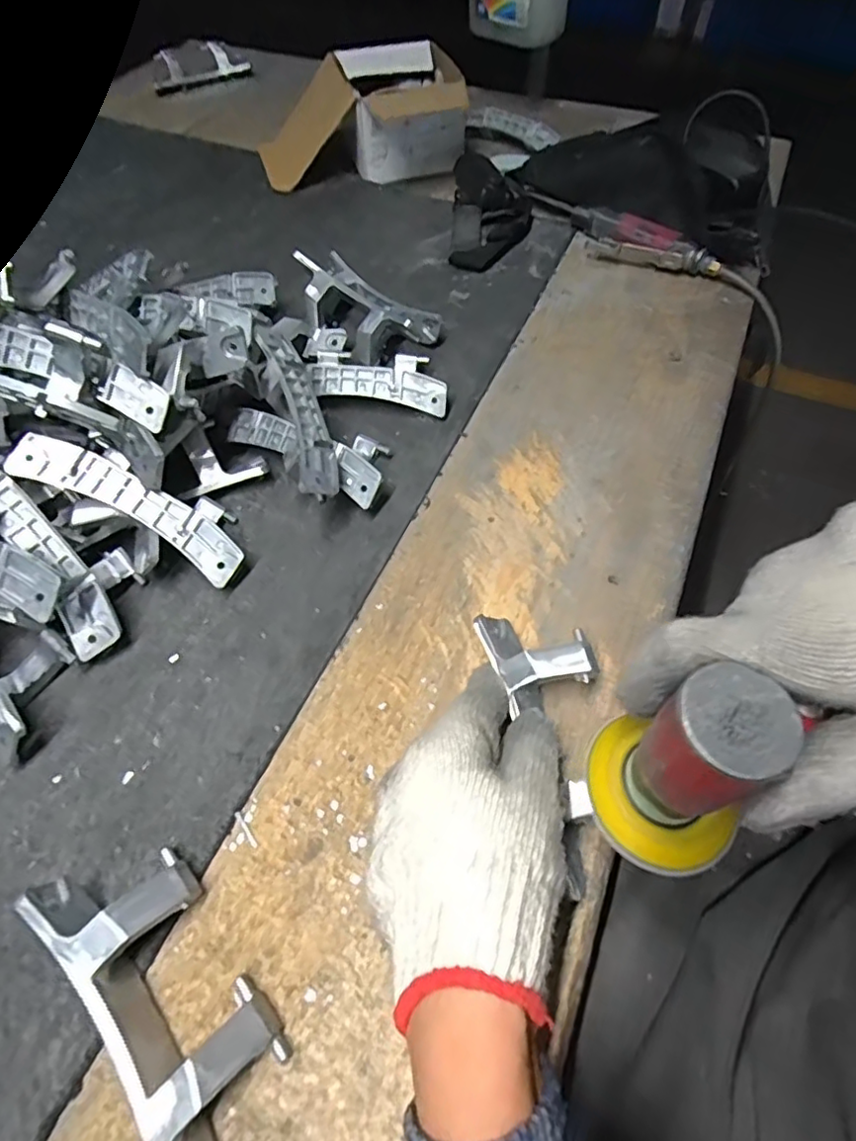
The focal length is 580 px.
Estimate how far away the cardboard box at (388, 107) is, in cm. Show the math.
Edge pixels: (258, 150), (464, 130)
Physical size ~ 26.0 cm
Size in the image = sqrt((464 - 258)**2 + (150 - 130)**2) = 207 px
Distance = focal length * physical size / size in the image = 580 * 26.0 / 207 = 72.9 cm
